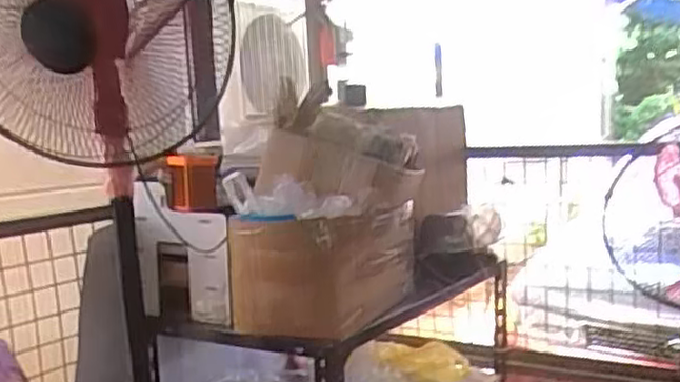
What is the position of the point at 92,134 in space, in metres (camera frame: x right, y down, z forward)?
(-0.345, -0.077, 1.055)

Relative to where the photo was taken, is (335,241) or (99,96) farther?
(335,241)

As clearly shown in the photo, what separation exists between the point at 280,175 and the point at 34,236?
18.54 inches

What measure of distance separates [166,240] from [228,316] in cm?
19.1

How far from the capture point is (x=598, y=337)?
8.482 feet

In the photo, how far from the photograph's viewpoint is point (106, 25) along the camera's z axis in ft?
3.382

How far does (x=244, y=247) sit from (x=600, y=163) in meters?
1.033

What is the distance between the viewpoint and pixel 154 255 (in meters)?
1.479

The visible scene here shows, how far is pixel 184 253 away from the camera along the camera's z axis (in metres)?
1.434

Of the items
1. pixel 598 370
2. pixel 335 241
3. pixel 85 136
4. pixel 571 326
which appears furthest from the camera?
pixel 571 326

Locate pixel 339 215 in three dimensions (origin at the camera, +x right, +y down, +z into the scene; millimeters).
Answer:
(-2, 43, 1300)

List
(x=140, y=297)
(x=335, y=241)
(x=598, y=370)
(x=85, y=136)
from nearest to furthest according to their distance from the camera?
(x=85, y=136) < (x=335, y=241) < (x=140, y=297) < (x=598, y=370)

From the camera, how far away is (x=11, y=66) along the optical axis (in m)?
1.032

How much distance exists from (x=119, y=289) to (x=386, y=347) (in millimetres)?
632

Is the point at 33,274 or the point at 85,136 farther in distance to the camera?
the point at 33,274

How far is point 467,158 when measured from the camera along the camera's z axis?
192.8 cm

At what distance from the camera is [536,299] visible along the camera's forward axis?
88.25 inches

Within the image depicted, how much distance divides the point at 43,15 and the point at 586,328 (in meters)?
2.172

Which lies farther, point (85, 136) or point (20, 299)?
point (20, 299)

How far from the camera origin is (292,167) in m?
1.373

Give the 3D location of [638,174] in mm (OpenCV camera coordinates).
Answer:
(678, -35, 1751)

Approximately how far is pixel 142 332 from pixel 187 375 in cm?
27.6

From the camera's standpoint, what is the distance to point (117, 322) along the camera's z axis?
4.716ft
